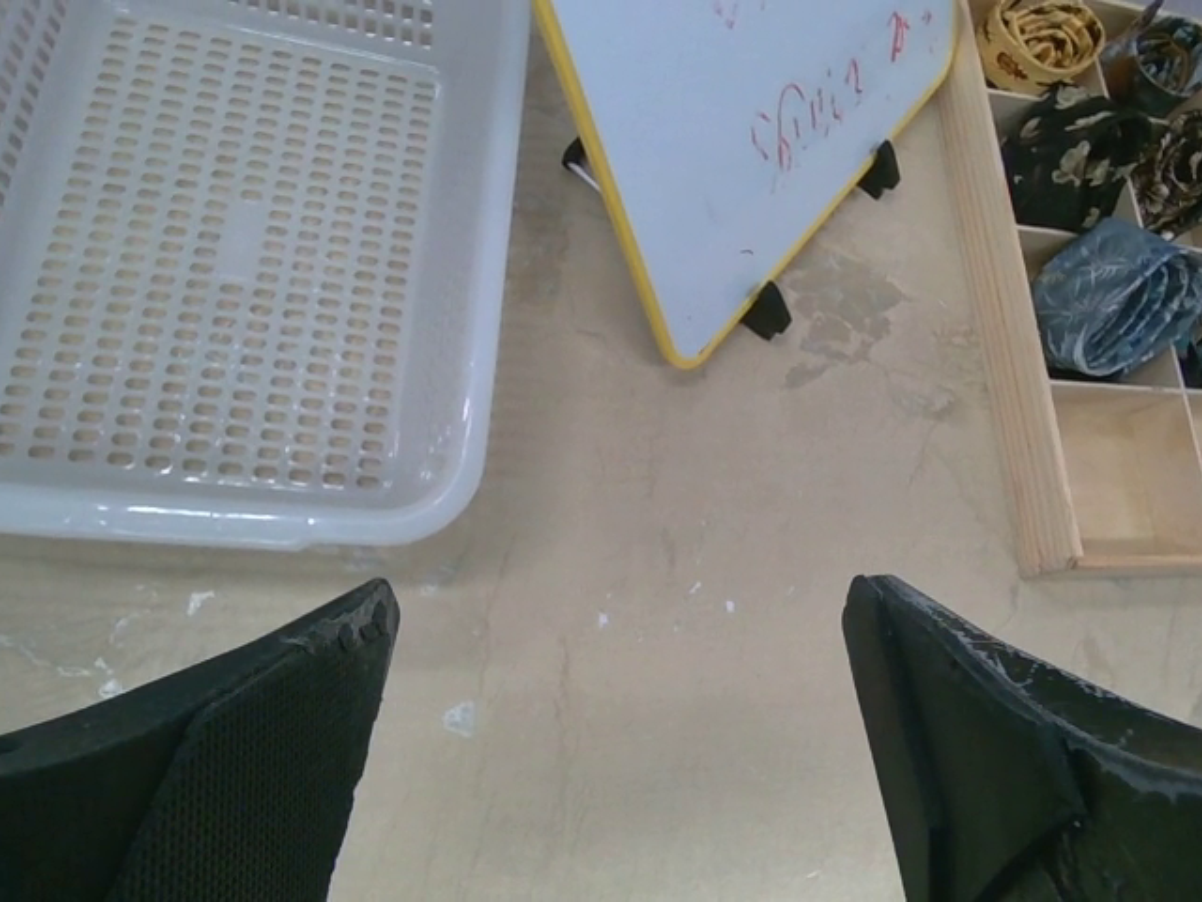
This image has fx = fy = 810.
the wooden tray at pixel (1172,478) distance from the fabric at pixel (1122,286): 136 mm
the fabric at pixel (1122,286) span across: 98 mm
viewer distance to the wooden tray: 525 mm
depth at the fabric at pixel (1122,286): 482 mm
